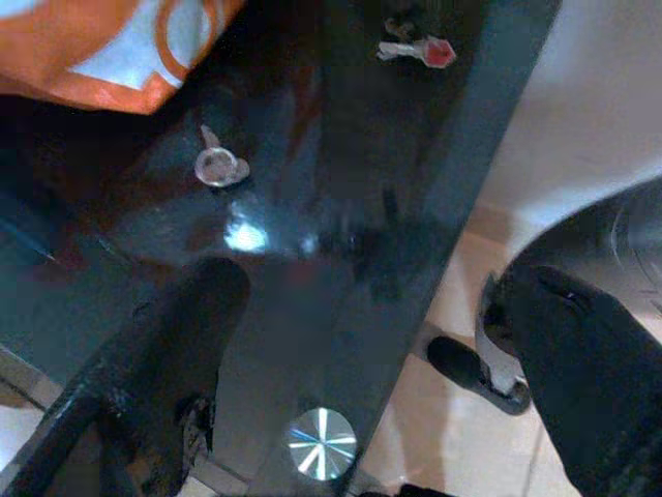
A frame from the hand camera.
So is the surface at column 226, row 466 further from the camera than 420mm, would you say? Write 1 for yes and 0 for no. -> 0
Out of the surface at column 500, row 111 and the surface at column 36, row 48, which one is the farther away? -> I'd go with the surface at column 500, row 111.
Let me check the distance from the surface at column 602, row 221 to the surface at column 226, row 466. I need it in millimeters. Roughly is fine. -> Around 276mm, point to point.
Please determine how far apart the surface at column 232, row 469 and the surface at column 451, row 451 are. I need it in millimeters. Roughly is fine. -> The distance is about 661mm.
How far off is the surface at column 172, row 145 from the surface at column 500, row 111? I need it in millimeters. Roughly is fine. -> approx 208mm
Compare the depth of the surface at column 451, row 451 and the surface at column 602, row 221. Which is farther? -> The surface at column 451, row 451.
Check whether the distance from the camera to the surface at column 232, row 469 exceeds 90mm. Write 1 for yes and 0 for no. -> 1
